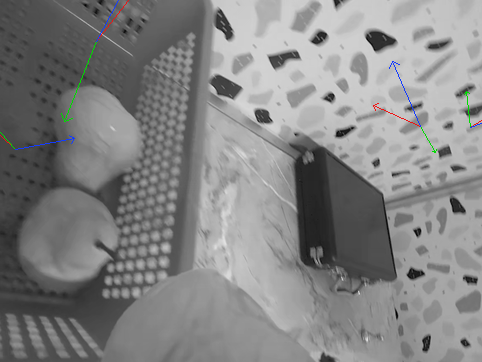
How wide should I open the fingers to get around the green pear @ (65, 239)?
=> 66 millimetres.
